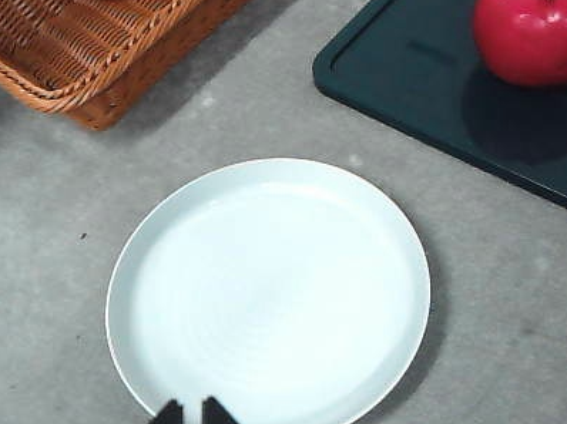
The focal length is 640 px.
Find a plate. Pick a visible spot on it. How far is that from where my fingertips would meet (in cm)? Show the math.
Where the fingertips would meet: pixel (194, 419), depth: about 12.3 cm
Plate: pixel (271, 288), depth: about 38.2 cm
Ahead = object depth - fingertip depth = 38.2 - 12.3 = 25.9 cm
Right of the fingertips: about 4.8 cm
Down from the fingertips: about -1.6 cm
Distance = sqrt(ahead^2 + right^2 + down^2) = sqrt(25.9^2 + 4.8^2 + (-1.6)^2) = 26.4 cm
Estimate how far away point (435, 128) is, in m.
0.401
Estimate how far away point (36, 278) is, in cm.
44.0
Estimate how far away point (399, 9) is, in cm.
46.4
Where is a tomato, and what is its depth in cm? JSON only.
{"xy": [553, 7], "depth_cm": 34.9}
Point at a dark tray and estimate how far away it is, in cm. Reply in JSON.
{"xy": [403, 64], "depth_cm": 43.8}
